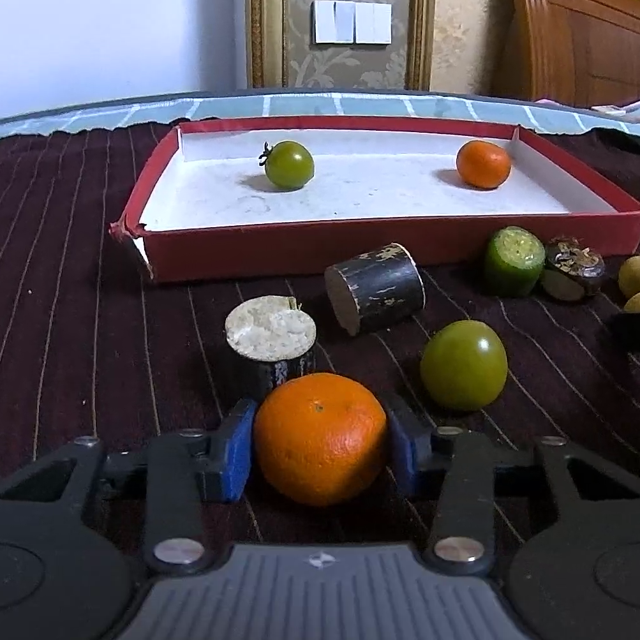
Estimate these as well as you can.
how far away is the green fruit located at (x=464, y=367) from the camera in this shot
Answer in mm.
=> 166
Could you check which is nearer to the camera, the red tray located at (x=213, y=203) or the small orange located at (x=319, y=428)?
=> small orange
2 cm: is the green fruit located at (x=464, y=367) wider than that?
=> Yes
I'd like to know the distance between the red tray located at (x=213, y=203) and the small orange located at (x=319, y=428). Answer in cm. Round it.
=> 22
